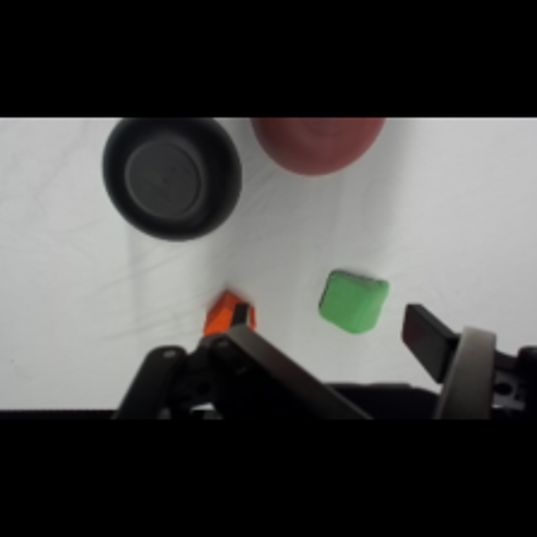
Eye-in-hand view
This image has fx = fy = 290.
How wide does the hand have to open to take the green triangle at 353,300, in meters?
0.087 m or so.
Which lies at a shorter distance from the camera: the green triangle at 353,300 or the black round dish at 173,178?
The black round dish is closer to the camera.
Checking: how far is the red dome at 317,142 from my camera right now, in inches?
Maybe 14.0 in.
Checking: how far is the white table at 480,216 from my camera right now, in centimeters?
Looks like 44.1 cm.
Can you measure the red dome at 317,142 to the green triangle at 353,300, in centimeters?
Estimated: 22.5 cm.
